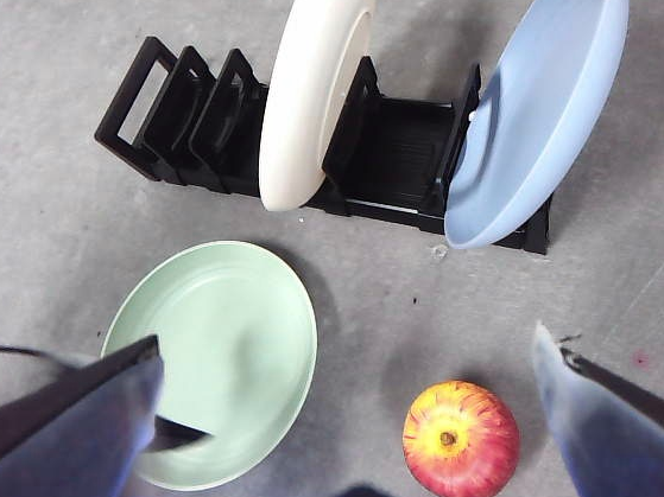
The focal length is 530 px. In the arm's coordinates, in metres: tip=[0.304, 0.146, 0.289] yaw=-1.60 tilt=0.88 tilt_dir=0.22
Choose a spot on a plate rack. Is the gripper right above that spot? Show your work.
Plate rack: at (392, 153)
Spot straight below the gripper: (453, 451)
Offset right in the picture ~ -0.038 m
Offset up in the picture ~ 0.250 m
Picture right, in the arm's axes = (cos(yaw), sin(yaw)) = (cos(-1.60), sin(-1.60)) = (-0.029, -1.000)
Picture up, in the arm's axes = (-sin(yaw), cos(yaw)) = (1.000, -0.029)
Move = offset right * picture right + offset up * picture up = -0.038 * (-0.029, -1.000) + 0.250 * (1.000, -0.029) = (0.251, 0.031) m
New position = tip + move = (0.304, 0.146) + (0.251, 0.031) = (0.555, 0.177) m
Length of the move = sqrt(0.251**2 + 0.031**2) = 0.253 m
Lined up (within 0.02 m)? 0.253 >= 0.02, so no
